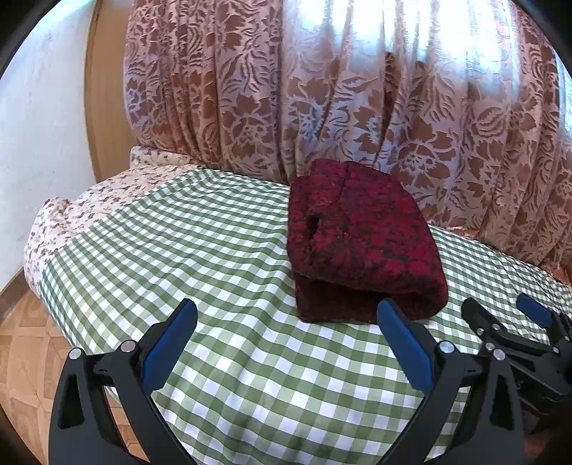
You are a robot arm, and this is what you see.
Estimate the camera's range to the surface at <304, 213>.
About 10.2 in

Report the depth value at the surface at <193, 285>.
About 11.1 in

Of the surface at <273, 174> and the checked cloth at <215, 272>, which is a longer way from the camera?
The surface at <273, 174>

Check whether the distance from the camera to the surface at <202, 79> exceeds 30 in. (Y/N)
N

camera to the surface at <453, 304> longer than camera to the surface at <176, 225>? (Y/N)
N

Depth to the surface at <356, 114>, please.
About 16.0 in

